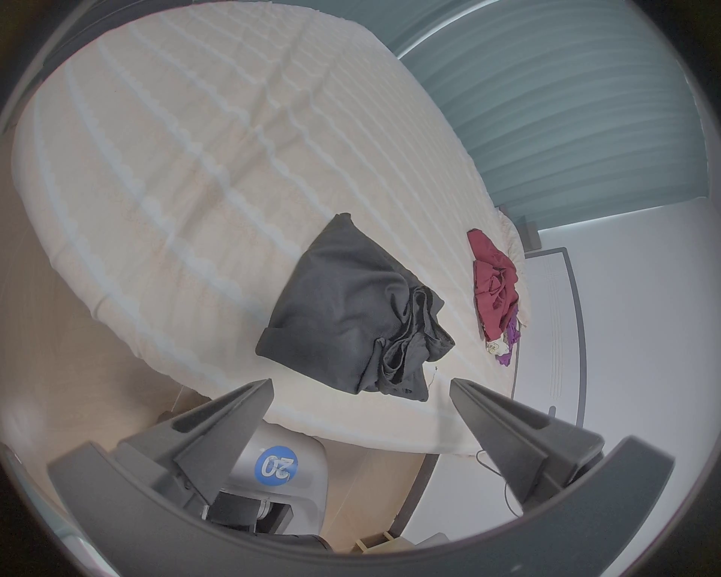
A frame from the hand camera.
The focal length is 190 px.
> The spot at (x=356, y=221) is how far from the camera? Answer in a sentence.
The z-distance from the camera to the spot at (x=356, y=221) is 28.0 cm.
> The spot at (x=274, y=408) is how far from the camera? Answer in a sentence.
The z-distance from the camera to the spot at (x=274, y=408) is 17.8 cm.
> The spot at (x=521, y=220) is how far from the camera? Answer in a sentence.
The z-distance from the camera to the spot at (x=521, y=220) is 147.0 cm.
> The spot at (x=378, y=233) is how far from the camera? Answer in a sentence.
The z-distance from the camera to the spot at (x=378, y=233) is 30.7 cm.
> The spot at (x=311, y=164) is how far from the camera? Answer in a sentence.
The z-distance from the camera to the spot at (x=311, y=164) is 23.8 cm.
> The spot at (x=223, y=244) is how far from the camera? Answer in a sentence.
The z-distance from the camera to the spot at (x=223, y=244) is 16.1 cm.
